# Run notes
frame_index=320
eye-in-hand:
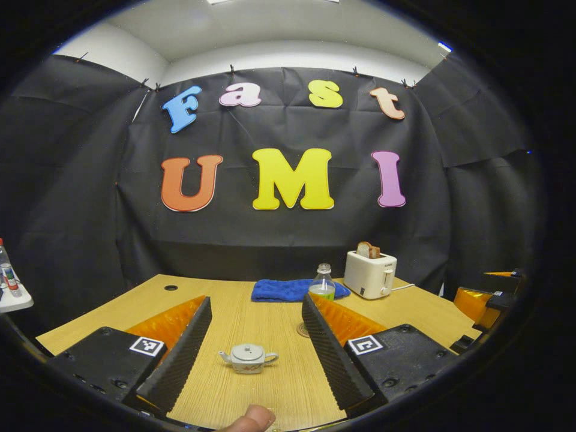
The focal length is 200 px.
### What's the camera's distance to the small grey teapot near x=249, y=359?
Approx. 0.211 meters

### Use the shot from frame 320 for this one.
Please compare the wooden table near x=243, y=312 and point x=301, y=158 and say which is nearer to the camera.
The wooden table near x=243, y=312

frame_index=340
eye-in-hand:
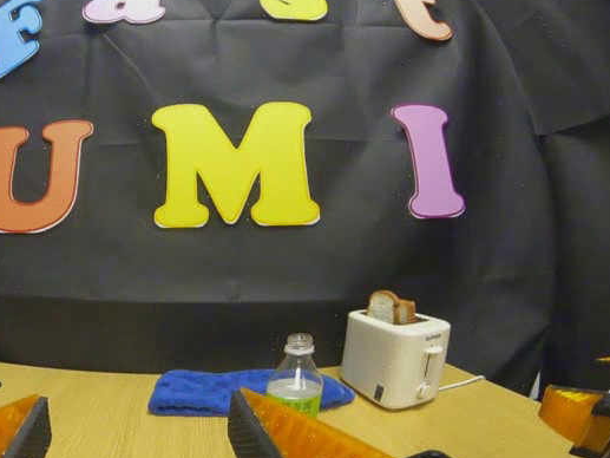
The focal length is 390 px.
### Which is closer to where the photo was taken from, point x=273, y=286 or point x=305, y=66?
Point x=273, y=286

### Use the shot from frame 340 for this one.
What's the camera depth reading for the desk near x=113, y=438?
Approx. 0.376 meters

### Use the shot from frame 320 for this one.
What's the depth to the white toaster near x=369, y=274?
Approx. 0.535 meters

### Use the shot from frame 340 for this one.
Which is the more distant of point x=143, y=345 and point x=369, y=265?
Point x=369, y=265

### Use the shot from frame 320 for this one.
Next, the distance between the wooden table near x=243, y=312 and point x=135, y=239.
Approx. 0.636 meters

